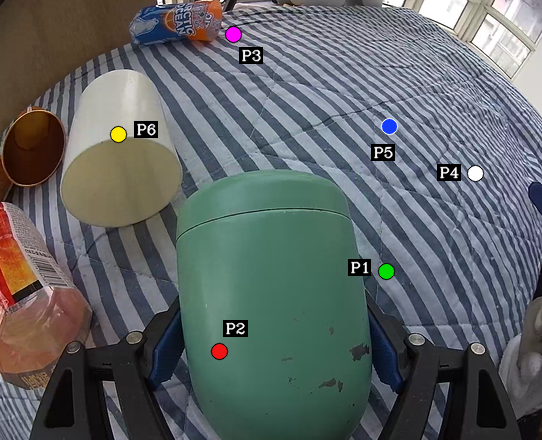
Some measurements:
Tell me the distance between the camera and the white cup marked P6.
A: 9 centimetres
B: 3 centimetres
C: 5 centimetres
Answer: A
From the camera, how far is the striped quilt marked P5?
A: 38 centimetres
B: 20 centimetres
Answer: B
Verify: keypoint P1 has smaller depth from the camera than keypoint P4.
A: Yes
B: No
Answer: A
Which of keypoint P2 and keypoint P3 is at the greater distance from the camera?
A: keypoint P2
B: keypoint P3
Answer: B
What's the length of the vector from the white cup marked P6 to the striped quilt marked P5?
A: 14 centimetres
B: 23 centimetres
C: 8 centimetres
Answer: B
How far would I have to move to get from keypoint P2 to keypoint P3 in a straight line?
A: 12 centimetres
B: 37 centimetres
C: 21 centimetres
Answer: B
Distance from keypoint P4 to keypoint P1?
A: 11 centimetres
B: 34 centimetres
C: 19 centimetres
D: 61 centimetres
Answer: C
